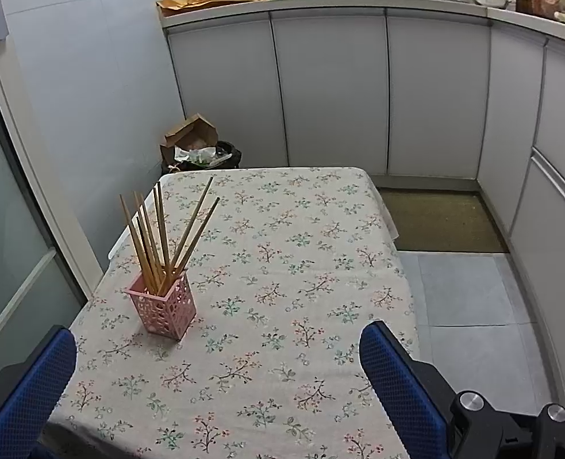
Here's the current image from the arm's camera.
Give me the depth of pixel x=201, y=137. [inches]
49.3 in
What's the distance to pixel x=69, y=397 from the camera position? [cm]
43.0 cm
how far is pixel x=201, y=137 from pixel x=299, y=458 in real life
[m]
1.124 m
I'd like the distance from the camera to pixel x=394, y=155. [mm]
1338 mm
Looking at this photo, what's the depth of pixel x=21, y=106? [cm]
43.8 cm
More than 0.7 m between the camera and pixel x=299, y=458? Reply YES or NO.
NO
